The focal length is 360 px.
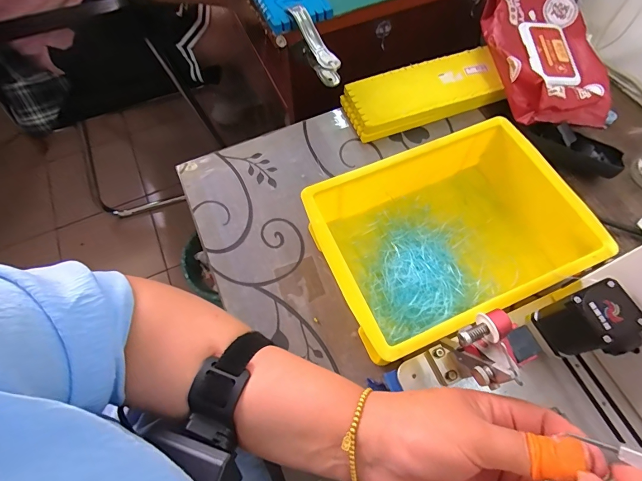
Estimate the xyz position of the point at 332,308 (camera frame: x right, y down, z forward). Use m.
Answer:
(0.012, 0.072, 0.379)

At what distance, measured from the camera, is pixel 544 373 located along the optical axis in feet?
1.057

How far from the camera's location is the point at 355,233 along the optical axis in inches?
16.23

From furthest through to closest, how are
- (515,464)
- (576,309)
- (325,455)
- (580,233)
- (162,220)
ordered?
(162,220) → (580,233) → (576,309) → (325,455) → (515,464)

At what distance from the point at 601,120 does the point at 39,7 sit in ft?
3.789

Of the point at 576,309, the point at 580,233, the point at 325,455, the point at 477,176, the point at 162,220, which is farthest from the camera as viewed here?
the point at 162,220

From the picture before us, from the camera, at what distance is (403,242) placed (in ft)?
1.257

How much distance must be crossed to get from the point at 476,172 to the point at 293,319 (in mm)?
282

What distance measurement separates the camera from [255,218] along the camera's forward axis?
425 mm

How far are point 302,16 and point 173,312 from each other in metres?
0.382

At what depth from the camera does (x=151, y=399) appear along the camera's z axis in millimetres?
274

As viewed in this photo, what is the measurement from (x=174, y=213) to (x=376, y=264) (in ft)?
3.692

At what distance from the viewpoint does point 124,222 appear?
4.401 feet

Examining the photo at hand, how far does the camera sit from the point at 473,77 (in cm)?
49.4

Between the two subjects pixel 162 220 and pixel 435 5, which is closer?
pixel 435 5

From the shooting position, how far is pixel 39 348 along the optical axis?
211mm

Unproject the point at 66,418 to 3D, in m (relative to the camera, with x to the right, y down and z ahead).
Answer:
(-0.122, 0.085, 0.173)

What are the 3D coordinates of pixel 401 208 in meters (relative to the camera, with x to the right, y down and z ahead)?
(0.094, -0.038, 0.422)

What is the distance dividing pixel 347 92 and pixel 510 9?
23.3cm

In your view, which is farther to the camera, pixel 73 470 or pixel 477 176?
pixel 477 176

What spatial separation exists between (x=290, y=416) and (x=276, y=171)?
0.303 meters

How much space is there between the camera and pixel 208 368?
262 millimetres

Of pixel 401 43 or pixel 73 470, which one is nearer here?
pixel 73 470
